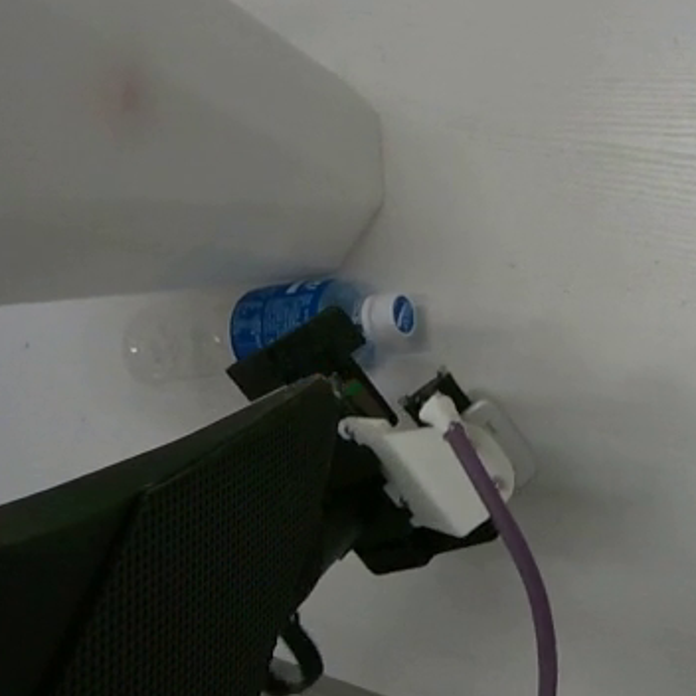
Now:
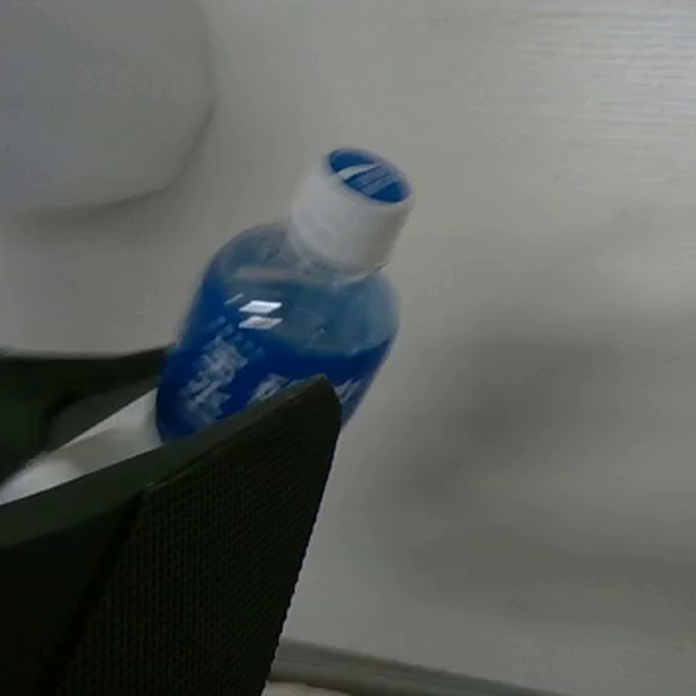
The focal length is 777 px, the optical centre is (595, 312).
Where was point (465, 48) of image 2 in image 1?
[612, 178]
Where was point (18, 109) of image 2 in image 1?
[243, 213]
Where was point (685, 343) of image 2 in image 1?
out of view
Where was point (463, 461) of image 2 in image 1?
[571, 549]
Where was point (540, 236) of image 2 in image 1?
[664, 352]
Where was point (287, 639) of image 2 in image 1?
[388, 694]
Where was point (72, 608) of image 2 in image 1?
on the gripper
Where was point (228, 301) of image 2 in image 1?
moved
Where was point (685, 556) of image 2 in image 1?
out of view
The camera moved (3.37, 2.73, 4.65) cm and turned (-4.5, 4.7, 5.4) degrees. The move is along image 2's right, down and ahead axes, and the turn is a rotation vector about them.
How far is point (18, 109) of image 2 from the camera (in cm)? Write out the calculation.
Match in image 1: (243, 213)
Lens distortion: too large to triangulate
Depth by eye ≈ 35.0 cm
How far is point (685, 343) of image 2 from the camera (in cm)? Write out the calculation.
Match in image 1: out of view, so can't triangulate
Depth by eye ≈ 41.5 cm
